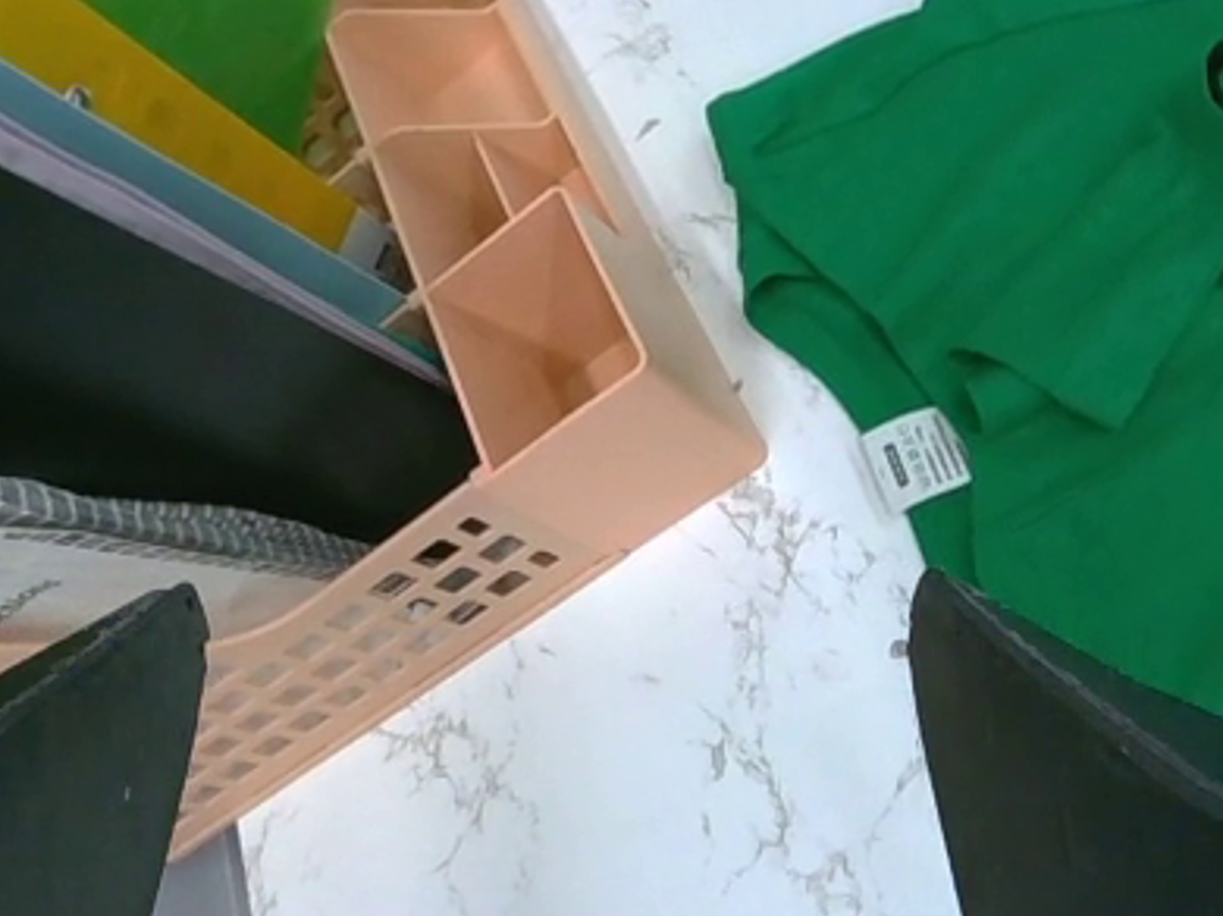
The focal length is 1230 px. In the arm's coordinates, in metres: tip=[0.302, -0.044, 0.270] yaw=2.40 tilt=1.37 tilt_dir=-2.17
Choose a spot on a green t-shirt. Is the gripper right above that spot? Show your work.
Green t-shirt: at (1180, 202)
Spot straight below the gripper: (1072, 849)
Offset right in the image ≈ 0.068 m
Offset up in the image ≈ 0.183 m
Image right, in the arm's axes = (cos(yaw), sin(yaw)) = (cos(2.40), sin(2.40)) = (-0.737, 0.675)
Image up, in the arm's axes = (-sin(yaw), cos(yaw)) = (-0.675, -0.737)
Move = offset right · image right + offset up · image up = 0.068 · (-0.737, 0.675) + 0.183 · (-0.675, -0.737) = (-0.174, -0.089) m
Target = tip + move = (0.302, -0.044) + (-0.174, -0.089) = (0.128, -0.133) m
Length of the move = √((-0.174)² + (-0.089)²) = 0.195 m
Lined up (within 0.02 m)? 0.195 ≥ 0.02, so no
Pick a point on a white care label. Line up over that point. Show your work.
White care label: at (914, 450)
Spot straight below the gripper: (1072, 849)
Offset right in the image ≈ -0.026 m
Offset up in the image ≈ 0.128 m
Image right, in the arm's axes = (cos(yaw), sin(yaw)) = (cos(2.40), sin(2.40)) = (-0.737, 0.675)
Image up, in the arm's axes = (-sin(yaw), cos(yaw)) = (-0.675, -0.737)
Move = offset right · image right + offset up · image up = -0.026 · (-0.737, 0.675) + 0.128 · (-0.675, -0.737) = (-0.067, -0.112) m
Target = tip + move = (0.302, -0.044) + (-0.067, -0.112) = (0.235, -0.156) m
Length of the move = √((-0.067)² + (-0.112)²) = 0.131 m
Lined up to begin with (within 0.02 m)? 0.131 ≥ 0.02, so no
